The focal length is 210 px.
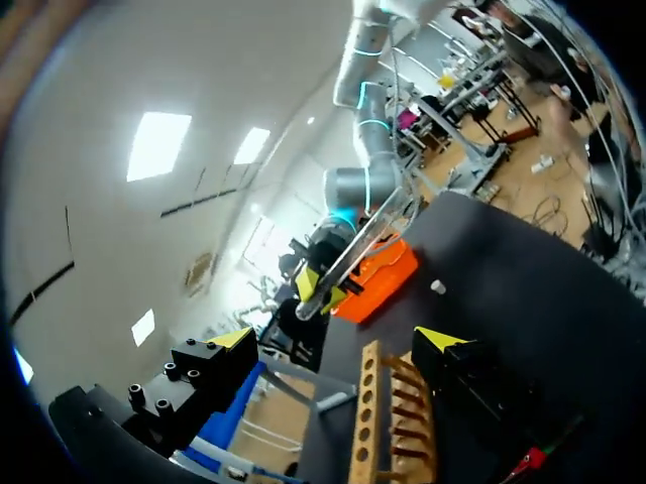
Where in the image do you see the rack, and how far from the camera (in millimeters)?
[368, 425], 202 millimeters

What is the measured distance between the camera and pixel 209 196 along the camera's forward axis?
272.6cm

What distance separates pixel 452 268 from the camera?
0.40 metres

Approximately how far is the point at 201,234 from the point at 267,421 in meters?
3.34

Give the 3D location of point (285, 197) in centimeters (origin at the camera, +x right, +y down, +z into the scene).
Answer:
(-128.1, -146.7, 544.4)

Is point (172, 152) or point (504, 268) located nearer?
point (504, 268)

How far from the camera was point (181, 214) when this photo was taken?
2278 mm

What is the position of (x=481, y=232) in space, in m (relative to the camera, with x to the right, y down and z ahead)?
(0.312, -0.042, 0.373)

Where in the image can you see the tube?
(363, 237)

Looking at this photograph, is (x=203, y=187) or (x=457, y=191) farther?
(x=203, y=187)

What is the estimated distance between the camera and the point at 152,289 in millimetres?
2389

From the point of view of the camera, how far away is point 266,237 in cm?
593.9

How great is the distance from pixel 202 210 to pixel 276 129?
1823mm

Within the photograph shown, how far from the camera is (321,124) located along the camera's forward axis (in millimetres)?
4546

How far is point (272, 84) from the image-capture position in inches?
80.60

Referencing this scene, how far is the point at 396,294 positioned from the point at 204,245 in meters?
3.97

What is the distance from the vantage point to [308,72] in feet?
7.94

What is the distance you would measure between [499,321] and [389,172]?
342 millimetres

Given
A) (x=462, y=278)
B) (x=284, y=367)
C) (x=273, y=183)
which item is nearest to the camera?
(x=462, y=278)
